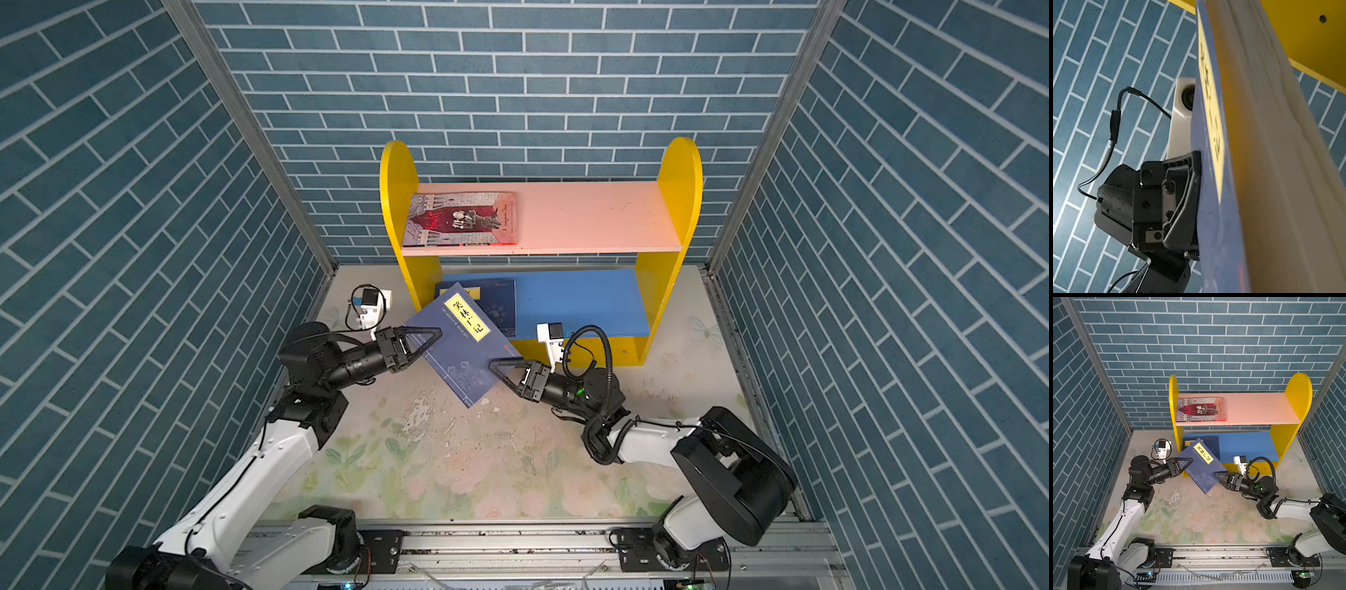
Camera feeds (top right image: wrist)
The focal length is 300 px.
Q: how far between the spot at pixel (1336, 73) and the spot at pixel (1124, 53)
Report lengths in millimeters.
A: Best guess: 566 millimeters.
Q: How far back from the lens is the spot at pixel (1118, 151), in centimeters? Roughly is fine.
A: Estimated at 71 centimeters.
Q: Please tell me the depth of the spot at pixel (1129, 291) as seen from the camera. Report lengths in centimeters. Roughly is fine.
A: 30 centimeters, roughly.
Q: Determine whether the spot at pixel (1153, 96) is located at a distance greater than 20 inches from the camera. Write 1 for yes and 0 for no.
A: 1
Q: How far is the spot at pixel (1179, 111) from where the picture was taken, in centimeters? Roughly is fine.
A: I'd estimate 26 centimeters.
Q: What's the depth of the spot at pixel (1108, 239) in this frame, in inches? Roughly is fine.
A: 28 inches, roughly.
